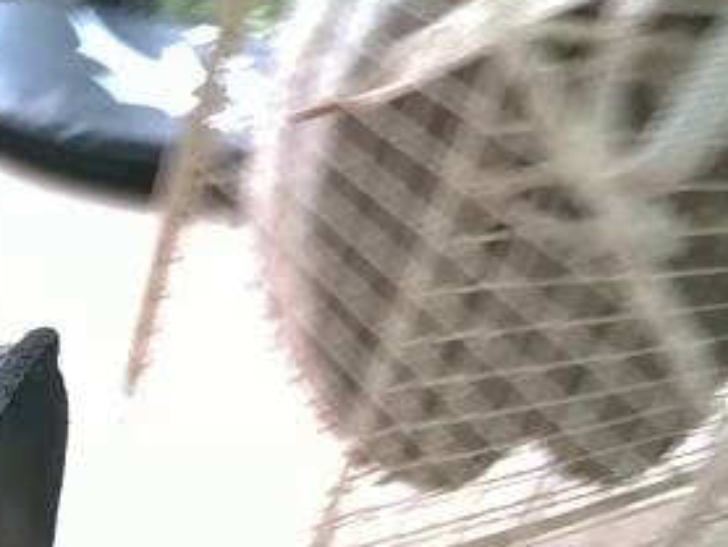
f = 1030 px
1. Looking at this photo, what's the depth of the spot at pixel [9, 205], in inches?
Approximately 15.8 in
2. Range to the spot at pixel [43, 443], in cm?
Approximately 8.9 cm
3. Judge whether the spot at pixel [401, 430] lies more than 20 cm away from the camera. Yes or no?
Yes
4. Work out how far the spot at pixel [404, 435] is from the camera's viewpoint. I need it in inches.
Approximately 9.7 in
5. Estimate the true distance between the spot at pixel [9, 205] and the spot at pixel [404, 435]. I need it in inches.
Approximately 8.9 in
